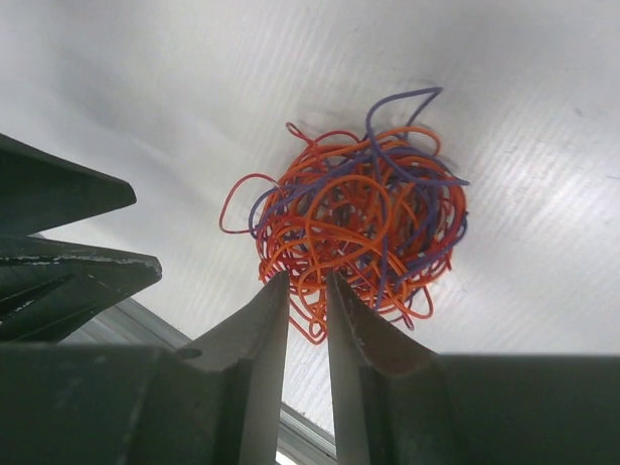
From where the picture was taken, point (549, 288) is about 7.6 inches away.
From the viewpoint of this photo, point (161, 43) is 8.6 inches away.
In the depth comparison of point (395, 91) and point (48, 298), the closer one is point (48, 298).
Seen from the camera, point (69, 115) lies at a depth of 9.8 inches.
A string stretched from point (395, 91) to point (48, 298) would measure 6.8 inches.
Looking through the camera, point (279, 82) is about 8.0 inches away.
The camera depth at point (214, 205) is 9.3 inches.
